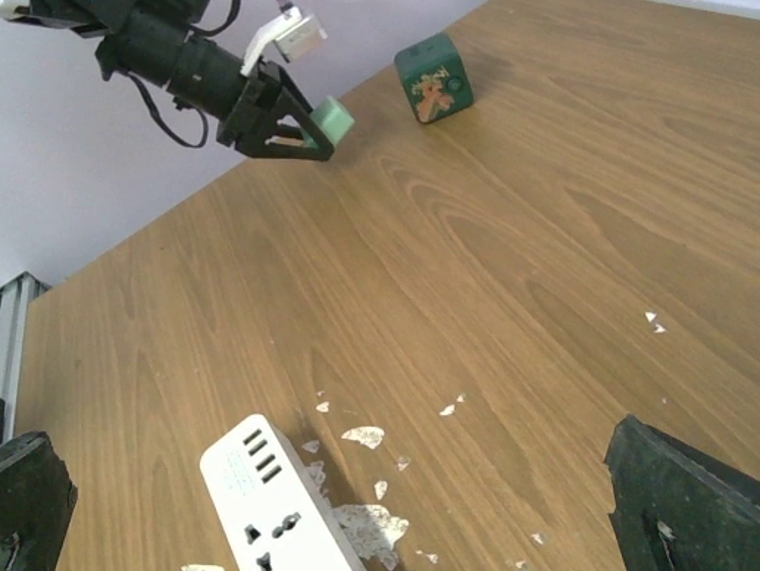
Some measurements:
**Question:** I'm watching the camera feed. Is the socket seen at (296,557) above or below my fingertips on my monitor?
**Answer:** Below.

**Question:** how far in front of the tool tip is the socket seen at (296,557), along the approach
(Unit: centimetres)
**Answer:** 11.5 centimetres.

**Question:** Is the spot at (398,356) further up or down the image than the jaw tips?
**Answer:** Up.

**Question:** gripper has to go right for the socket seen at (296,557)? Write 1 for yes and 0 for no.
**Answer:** 0

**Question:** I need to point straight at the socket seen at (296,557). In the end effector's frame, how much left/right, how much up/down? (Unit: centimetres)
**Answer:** Left by 2.0 centimetres, then down by 17.8 centimetres.

